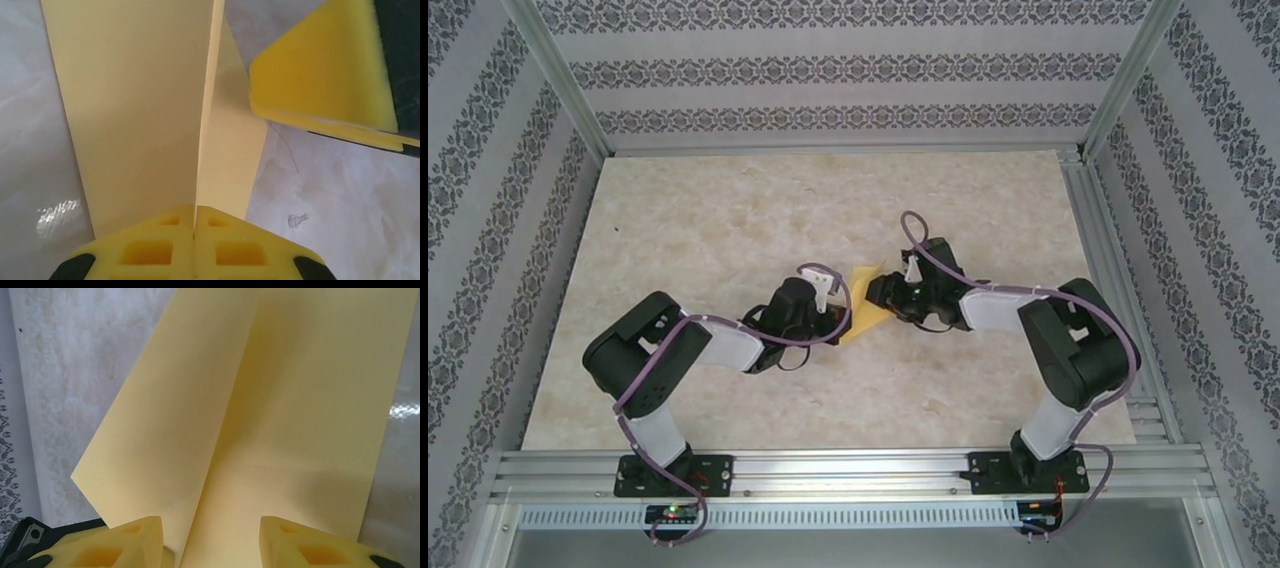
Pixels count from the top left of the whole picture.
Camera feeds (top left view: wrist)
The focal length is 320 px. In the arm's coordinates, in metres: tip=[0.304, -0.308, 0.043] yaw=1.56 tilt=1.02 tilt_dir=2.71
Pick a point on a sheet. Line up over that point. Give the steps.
Sheet: at (141, 69)
Spot straight below the gripper: (151, 227)
Error right in the picture ≈ -0.010 m
Error up in the picture ≈ 0.062 m
Picture right, in the arm's axes = (cos(yaw), sin(yaw)) = (cos(1.56), sin(1.56)) = (0.011, 1.000)
Picture up, in the arm's axes = (-sin(yaw), cos(yaw)) = (-1.000, 0.011)
Move = error right · picture right + error up · picture up = -0.010 · (0.011, 1.000) + 0.062 · (-1.000, 0.011) = (-0.062, -0.009) m
Goal = tip + move = (0.304, -0.308) + (-0.062, -0.009) = (0.242, -0.317) m
Distance to move = √((-0.062)² + (-0.009)²) = 0.063 m
Lined up already (within 0.02 m)? 0.063 ≥ 0.02, so no
